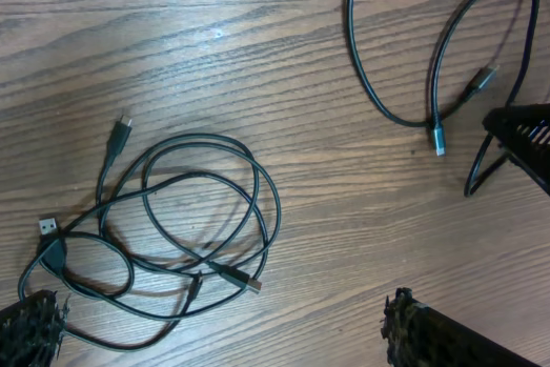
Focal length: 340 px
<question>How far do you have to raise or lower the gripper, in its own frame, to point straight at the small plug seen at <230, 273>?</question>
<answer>down by 12.5 centimetres</answer>
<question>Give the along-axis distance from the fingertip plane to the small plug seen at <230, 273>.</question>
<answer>16.4 centimetres</answer>
